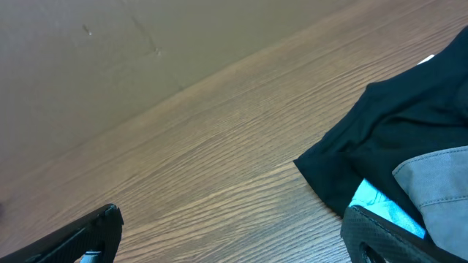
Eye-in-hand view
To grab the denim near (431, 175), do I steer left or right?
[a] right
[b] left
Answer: [a] right
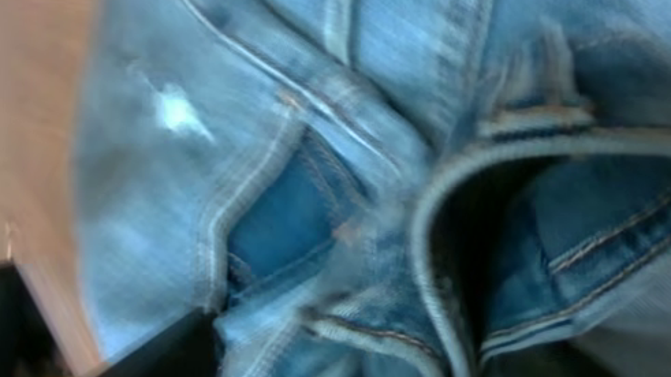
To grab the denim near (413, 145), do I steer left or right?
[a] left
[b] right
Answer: [b] right
